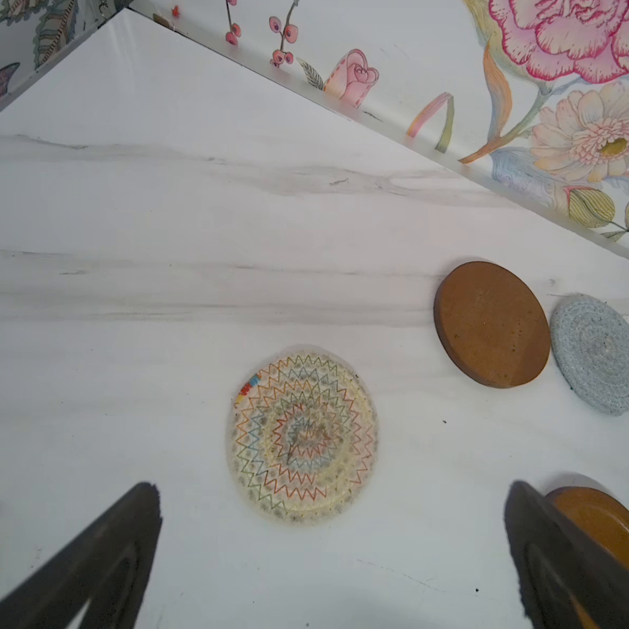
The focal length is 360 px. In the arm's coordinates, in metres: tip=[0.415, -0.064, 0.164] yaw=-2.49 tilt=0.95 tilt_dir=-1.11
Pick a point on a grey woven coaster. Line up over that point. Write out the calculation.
Grey woven coaster: pixel (595, 344)
Where the gripper would land: (273, 496)
Offset right in the image ≈ 0.289 m
Offset up in the image ≈ 0.115 m
Image right, in the arm's axes = (cos(yaw), sin(yaw)) = (cos(-2.49), sin(-2.49)) = (-0.795, -0.606)
Image up, in the arm's axes = (-sin(yaw), cos(yaw)) = (0.606, -0.795)
Move = offset right × image right + offset up × image up = 0.289 × (-0.795, -0.606) + 0.115 × (0.606, -0.795) = (-0.160, -0.267) m
Goal = tip + move = (0.415, -0.064) + (-0.160, -0.267) = (0.255, -0.331) m
Distance to move = √((-0.160)² + (-0.267)²) = 0.311 m
Lined up before moving (within 0.02 m)? 0.311 ≥ 0.02, so no
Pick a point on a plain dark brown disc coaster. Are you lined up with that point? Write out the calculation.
Plain dark brown disc coaster: pixel (488, 313)
Where the gripper would land: (273, 496)
Offset right in the image ≈ 0.174 m
Offset up in the image ≈ 0.131 m
Image right, in the arm's axes = (cos(yaw), sin(yaw)) = (cos(-2.49), sin(-2.49)) = (-0.795, -0.606)
Image up, in the arm's axes = (-sin(yaw), cos(yaw)) = (0.606, -0.795)
Move = offset right × image right + offset up × image up = 0.174 × (-0.795, -0.606) + 0.131 × (0.606, -0.795) = (-0.059, -0.210) m
Goal = tip + move = (0.415, -0.064) + (-0.059, -0.210) = (0.356, -0.274) m
Distance to move = √((-0.059)² + (-0.210)²) = 0.218 m
Lined up (within 0.02 m)? 0.218 ≥ 0.02, so no
